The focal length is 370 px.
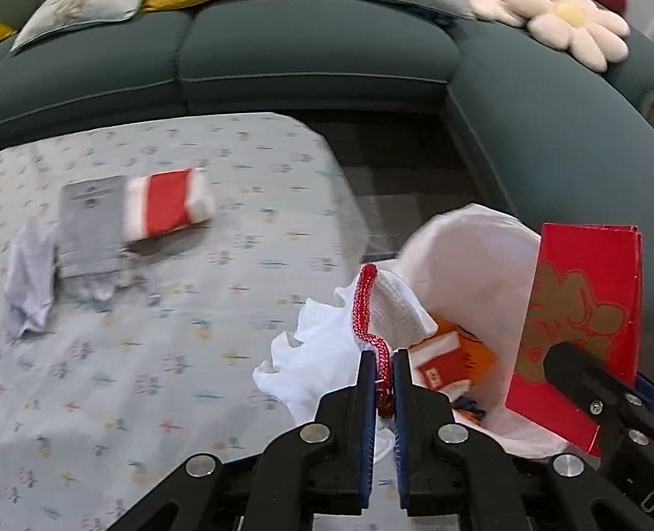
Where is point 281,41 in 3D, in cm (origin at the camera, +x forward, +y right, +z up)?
(74.2, -12.3, 50.9)

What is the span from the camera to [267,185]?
0.398 m

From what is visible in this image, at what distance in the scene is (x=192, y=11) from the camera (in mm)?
797

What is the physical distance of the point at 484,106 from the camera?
71.9cm

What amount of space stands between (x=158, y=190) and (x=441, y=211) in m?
0.843

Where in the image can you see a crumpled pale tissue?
(29, 283)

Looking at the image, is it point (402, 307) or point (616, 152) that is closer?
point (402, 307)

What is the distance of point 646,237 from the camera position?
50.6cm

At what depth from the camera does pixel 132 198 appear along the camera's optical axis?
325mm

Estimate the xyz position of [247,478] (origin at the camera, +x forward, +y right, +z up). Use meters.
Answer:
(0.072, -0.019, -0.047)

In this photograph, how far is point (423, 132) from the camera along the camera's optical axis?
1.196 m

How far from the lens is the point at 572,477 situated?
0.178 feet

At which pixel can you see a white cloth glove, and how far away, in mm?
(322, 348), 142 mm

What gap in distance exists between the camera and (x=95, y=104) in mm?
723

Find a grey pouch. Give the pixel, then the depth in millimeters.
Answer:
(89, 228), 294 millimeters

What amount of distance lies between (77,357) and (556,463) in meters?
0.347

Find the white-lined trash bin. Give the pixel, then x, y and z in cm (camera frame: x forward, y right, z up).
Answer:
(467,247), at (39.4, 15.6, 2.1)

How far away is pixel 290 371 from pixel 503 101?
0.779m

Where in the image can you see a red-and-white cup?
(164, 204)

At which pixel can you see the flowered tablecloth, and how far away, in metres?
[111, 355], 0.278 metres

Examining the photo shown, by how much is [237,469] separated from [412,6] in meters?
1.138

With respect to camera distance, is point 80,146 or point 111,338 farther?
point 80,146

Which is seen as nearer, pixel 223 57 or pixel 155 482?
pixel 155 482
